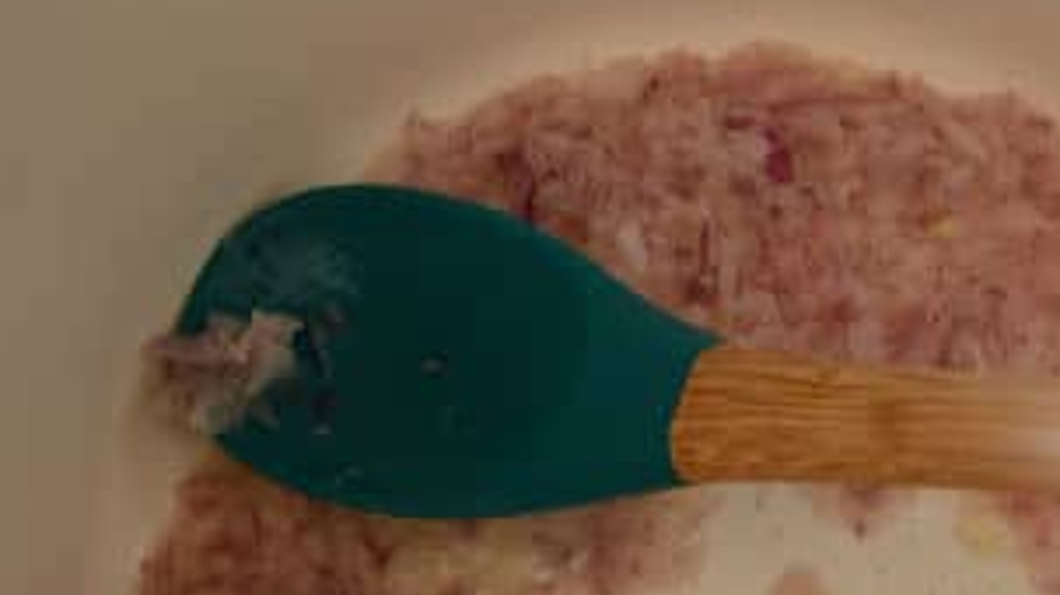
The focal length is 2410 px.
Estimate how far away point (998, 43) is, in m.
0.47
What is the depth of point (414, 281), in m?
0.43
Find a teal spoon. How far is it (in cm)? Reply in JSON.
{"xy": [442, 355], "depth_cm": 43.1}
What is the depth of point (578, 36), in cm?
47.6
